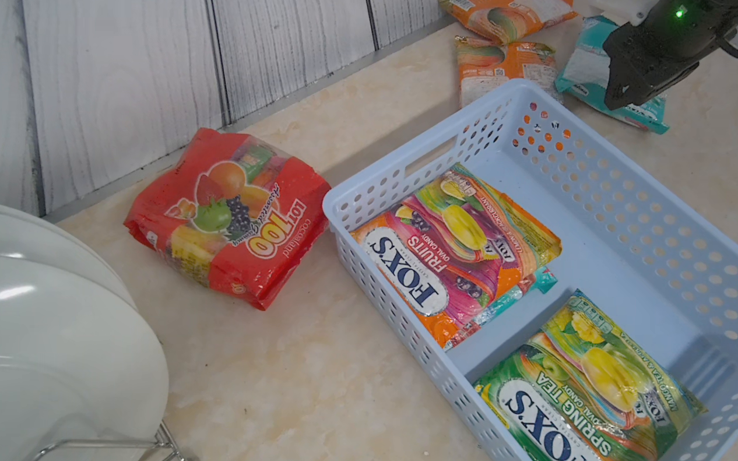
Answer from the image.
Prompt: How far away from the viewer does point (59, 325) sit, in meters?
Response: 0.194m or so.

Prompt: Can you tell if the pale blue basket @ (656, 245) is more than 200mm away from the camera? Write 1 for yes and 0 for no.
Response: 1

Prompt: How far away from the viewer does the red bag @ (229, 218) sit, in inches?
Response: Depth: 13.9in.

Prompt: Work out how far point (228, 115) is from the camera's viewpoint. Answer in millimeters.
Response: Its depth is about 487mm.

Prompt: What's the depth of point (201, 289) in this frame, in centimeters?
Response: Approximately 36.6cm.

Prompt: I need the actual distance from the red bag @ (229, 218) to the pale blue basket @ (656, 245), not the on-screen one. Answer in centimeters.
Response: Somewhere around 38.6cm.

